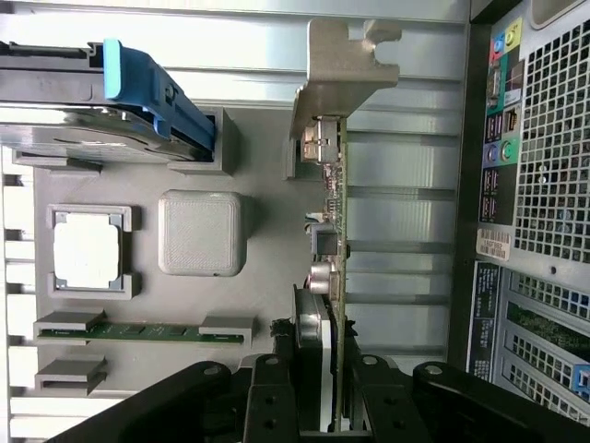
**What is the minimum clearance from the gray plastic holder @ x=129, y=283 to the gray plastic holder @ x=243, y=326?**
2.0 inches.

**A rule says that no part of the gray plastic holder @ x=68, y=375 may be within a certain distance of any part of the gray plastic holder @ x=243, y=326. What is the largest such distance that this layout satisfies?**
3.1 inches.

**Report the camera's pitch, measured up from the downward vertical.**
5 degrees.

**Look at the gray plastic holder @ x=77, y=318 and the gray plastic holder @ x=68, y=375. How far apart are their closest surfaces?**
0.7 inches.

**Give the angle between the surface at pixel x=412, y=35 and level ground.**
0 degrees.

